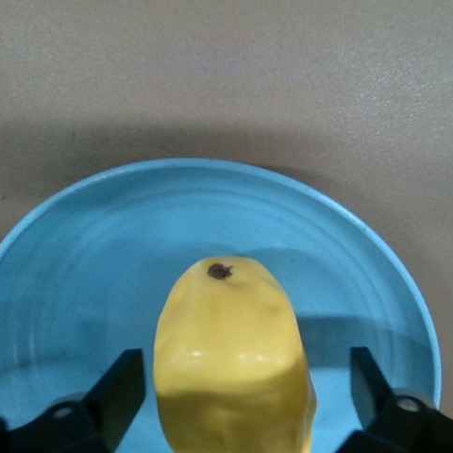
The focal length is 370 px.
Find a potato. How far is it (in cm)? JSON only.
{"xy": [233, 350], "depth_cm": 10.3}
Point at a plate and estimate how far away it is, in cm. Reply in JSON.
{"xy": [72, 255], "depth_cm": 15.5}
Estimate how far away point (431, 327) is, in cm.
13.7
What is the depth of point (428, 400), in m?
0.136
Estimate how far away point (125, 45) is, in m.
0.142
